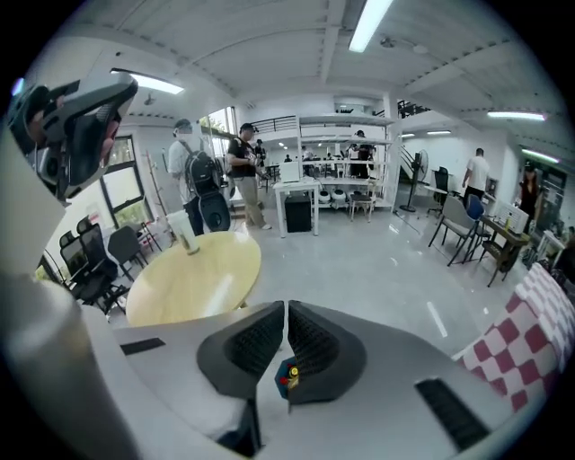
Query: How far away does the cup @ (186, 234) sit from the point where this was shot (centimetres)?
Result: ~49.3 centimetres
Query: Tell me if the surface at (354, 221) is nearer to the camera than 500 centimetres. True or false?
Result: true
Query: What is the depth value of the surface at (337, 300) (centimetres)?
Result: ~105.6 centimetres
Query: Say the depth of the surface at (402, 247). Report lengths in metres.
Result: ~1.500 metres
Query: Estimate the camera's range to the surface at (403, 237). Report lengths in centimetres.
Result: ~167.9 centimetres
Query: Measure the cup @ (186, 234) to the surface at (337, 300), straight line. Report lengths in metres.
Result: ~1.178 metres
